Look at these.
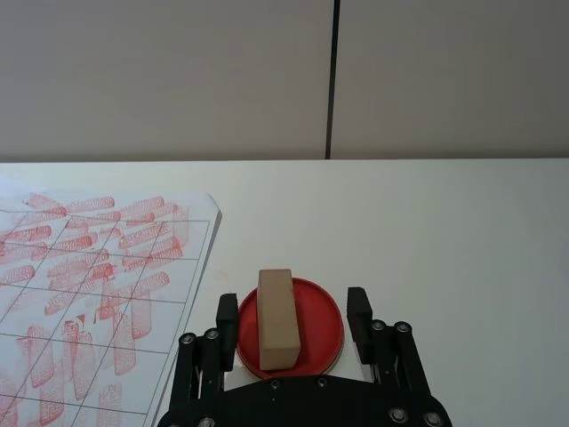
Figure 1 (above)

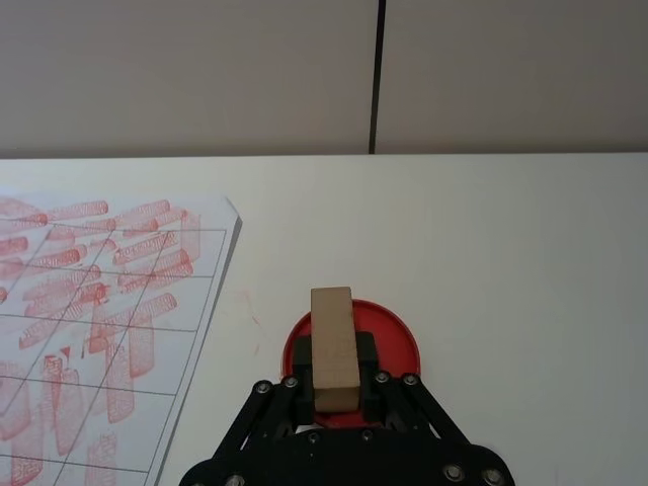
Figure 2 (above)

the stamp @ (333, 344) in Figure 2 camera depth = 16.3 cm
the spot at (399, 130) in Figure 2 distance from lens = 29.2 cm
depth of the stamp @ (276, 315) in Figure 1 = 18.4 cm
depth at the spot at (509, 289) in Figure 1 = 23.3 cm
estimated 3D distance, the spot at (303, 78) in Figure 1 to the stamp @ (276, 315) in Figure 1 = 18.2 cm
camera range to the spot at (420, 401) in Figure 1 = 10.4 cm
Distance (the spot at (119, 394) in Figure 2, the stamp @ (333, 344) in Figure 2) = 11.2 cm
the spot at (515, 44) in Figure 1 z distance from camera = 24.6 cm
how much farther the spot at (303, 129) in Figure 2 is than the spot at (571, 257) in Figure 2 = 5.2 cm
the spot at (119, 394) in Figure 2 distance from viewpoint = 19.3 cm
